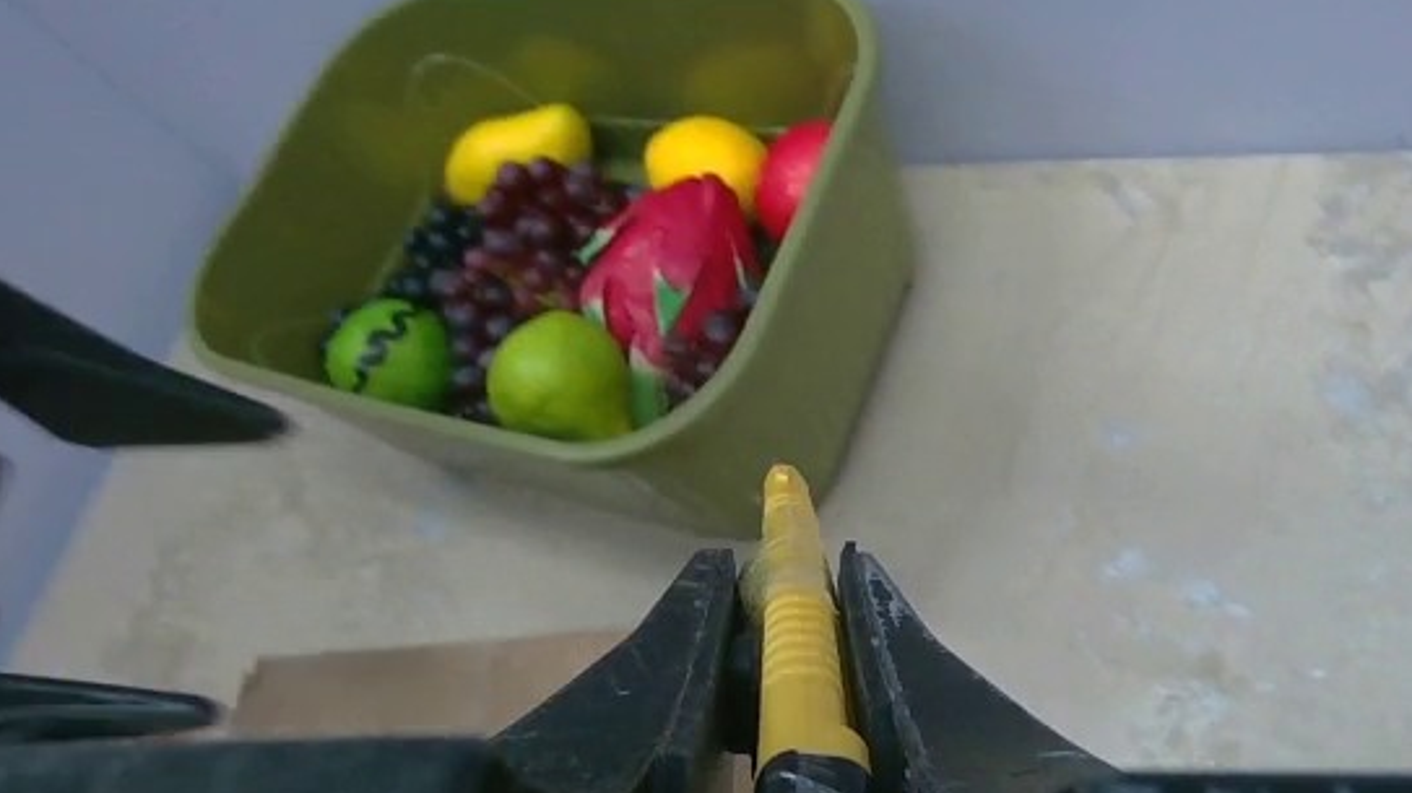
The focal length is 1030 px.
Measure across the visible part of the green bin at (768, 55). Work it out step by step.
Actual size ≈ 39.3 cm
Edge pixels: (278, 145), (906, 290)
Size in pixels = √((906 − 278)² + (290 − 145)²) = 645 px
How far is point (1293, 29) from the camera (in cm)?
49.9
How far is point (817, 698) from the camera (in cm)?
9.9
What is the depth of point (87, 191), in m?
0.81
